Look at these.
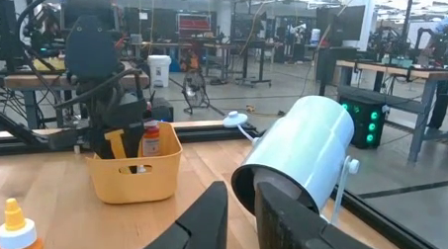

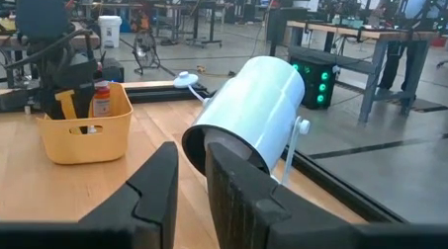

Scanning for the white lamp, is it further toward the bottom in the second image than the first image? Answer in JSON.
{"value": "no"}
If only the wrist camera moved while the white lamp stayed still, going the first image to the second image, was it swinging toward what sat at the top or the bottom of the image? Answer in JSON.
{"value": "the bottom"}
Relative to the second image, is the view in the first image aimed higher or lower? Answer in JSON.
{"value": "higher"}
